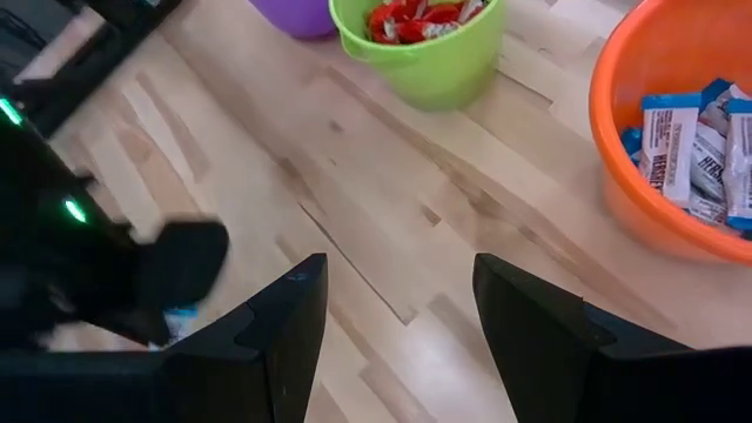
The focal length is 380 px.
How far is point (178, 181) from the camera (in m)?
0.460
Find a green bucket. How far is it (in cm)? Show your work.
Position in the image: (437, 71)
Opposite edges: (349, 55), (497, 55)
Size in the image = 497 - 349 = 148 px
True size ≈ 12.3 cm
Depth = focal length * true size / size in the image = 380 * 12.3 / 148 = 31.6 cm
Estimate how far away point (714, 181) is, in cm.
24.6
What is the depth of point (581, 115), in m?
0.328
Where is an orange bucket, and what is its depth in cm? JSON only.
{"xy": [679, 41], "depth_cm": 23.3}
